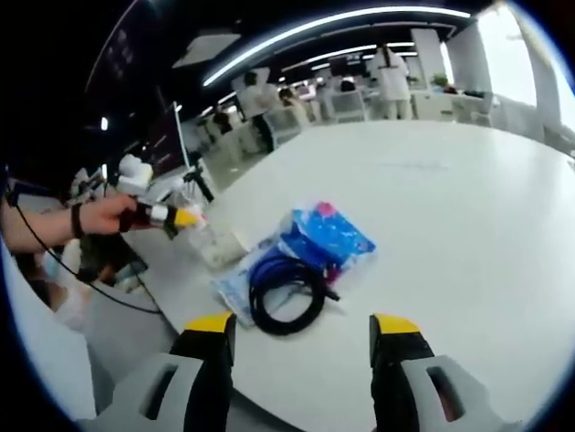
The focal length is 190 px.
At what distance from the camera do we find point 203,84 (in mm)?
3591

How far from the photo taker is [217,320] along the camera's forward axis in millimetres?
92

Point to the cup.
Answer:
(226, 244)

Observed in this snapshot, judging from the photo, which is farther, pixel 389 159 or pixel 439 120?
pixel 439 120

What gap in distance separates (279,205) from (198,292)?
10.76 inches

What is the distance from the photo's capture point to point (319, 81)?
2.89 m

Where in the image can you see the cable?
(287, 289)

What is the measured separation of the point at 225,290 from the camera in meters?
0.27

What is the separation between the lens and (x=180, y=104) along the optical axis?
3848 millimetres

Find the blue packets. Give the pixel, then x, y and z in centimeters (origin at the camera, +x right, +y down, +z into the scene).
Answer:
(323, 237), at (5.5, 3.2, 28.8)

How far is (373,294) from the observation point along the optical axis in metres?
0.21

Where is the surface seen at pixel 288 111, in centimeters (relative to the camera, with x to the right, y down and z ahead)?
(0.3, -124.6, 207.5)

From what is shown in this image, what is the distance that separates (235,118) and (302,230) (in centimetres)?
424.1

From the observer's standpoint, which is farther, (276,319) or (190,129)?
(190,129)

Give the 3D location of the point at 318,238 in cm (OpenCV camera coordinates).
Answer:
(4.7, 3.4, 28.5)

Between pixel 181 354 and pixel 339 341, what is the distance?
18.4cm

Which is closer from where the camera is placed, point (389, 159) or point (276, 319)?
point (276, 319)

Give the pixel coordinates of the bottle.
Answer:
(203, 239)

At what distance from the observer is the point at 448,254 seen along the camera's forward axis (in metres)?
0.20

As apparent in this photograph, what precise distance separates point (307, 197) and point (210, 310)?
0.32 metres

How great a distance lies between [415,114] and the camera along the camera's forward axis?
215.9 cm
